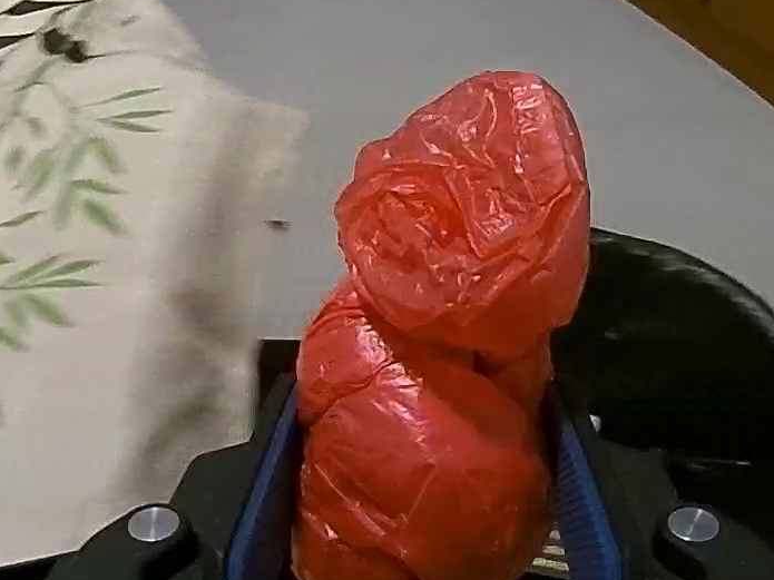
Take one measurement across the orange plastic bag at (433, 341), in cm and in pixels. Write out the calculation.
Physical size: about 3.9 cm
Endpoints: (310, 324), (549, 358)
Size in the image = sqrt((549 - 310)^2 + (358 - 324)^2) = 241 px
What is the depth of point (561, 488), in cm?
9.8
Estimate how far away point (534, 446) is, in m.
0.10
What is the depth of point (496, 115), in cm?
11.6
